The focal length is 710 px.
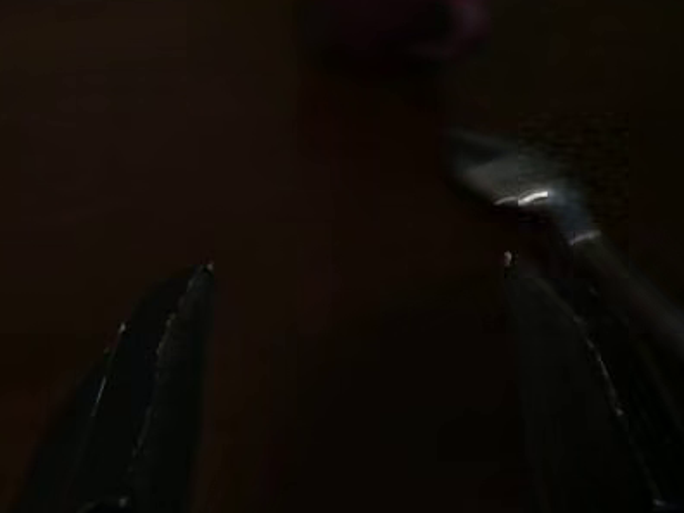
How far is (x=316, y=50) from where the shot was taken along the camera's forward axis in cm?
32.7

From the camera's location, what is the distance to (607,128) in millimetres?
305

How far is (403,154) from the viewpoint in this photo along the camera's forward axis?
281mm

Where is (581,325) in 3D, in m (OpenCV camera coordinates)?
(0.028, 0.008, 0.086)

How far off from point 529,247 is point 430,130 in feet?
0.228

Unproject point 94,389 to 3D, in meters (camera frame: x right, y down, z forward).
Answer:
(-0.027, 0.014, 0.075)

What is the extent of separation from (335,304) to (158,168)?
0.091m

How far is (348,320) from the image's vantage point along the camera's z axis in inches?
8.74

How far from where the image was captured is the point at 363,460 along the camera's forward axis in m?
0.192

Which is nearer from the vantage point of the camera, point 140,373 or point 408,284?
point 140,373

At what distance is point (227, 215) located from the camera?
25.0 centimetres

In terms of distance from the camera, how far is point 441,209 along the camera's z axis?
0.261 meters

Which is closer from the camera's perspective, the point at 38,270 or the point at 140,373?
the point at 140,373

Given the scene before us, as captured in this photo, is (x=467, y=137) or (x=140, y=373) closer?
(x=140, y=373)

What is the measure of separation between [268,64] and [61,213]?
123 millimetres

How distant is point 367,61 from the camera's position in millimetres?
324

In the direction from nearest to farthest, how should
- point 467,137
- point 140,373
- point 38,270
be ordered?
point 140,373, point 38,270, point 467,137

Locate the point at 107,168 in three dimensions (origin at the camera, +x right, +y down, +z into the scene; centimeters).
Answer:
(-8.9, -3.3, 26.0)

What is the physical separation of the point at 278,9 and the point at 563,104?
15.0cm

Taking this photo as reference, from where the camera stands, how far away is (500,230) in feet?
0.844

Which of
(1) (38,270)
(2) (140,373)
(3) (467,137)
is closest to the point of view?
(2) (140,373)

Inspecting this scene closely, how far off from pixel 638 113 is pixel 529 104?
4.9 centimetres

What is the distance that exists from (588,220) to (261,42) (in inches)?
6.69
